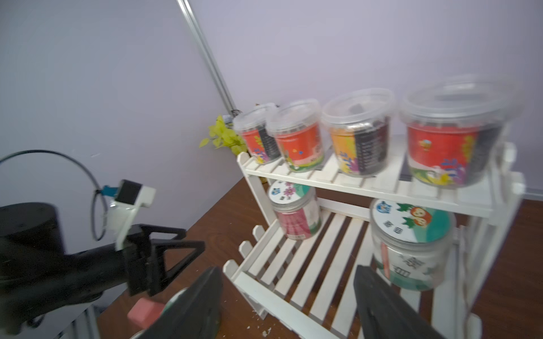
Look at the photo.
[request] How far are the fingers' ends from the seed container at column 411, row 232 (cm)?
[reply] approximately 17.8 centimeters
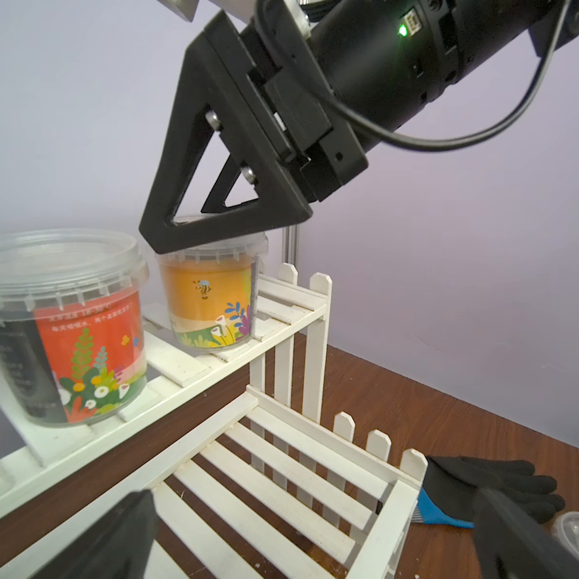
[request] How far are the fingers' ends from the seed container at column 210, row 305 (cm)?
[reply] approximately 11.6 centimeters
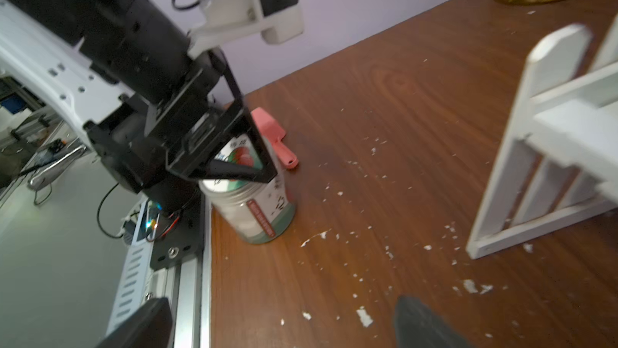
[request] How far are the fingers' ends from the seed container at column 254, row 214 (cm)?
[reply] approximately 18.2 centimeters
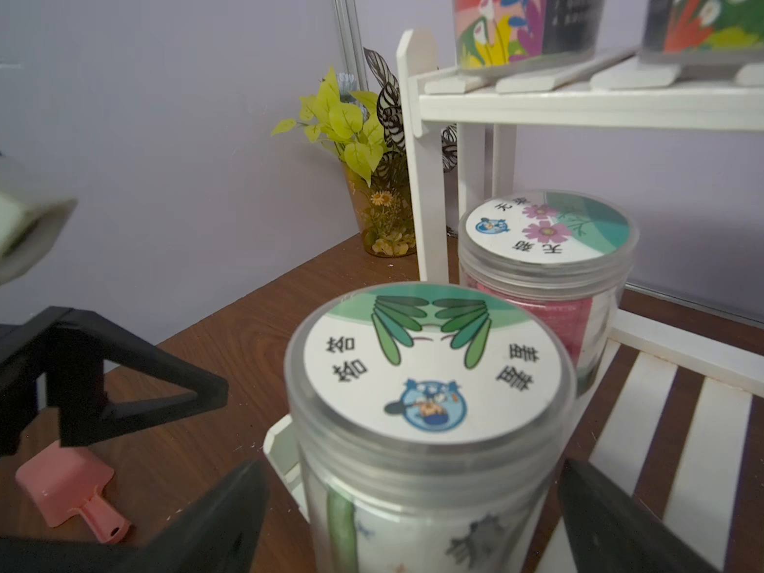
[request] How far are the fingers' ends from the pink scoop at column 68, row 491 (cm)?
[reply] approximately 41.0 centimeters
